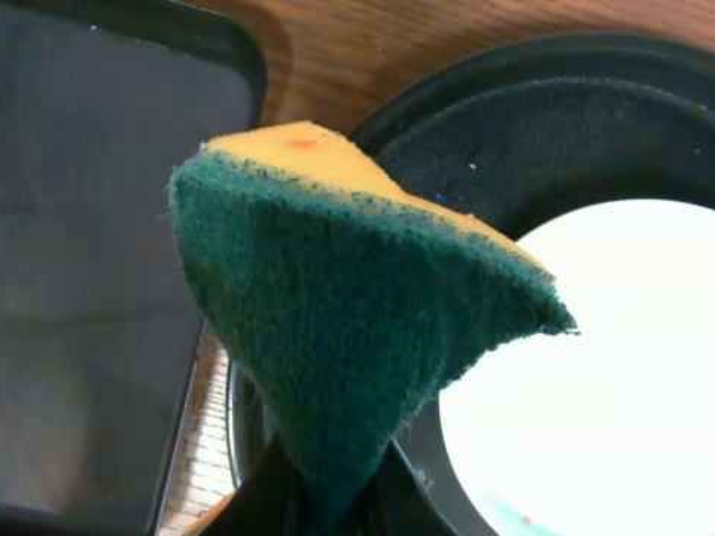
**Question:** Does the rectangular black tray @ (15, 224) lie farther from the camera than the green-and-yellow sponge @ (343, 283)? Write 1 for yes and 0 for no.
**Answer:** 1

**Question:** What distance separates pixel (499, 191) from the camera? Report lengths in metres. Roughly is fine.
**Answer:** 0.25m.

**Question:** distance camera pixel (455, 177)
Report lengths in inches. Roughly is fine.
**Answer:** 10in.

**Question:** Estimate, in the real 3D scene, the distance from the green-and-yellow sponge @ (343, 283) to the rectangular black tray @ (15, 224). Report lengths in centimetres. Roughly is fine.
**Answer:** 23cm.

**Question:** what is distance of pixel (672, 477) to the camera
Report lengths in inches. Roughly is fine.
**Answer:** 11in.

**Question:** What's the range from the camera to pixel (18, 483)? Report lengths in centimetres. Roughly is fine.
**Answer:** 23cm.

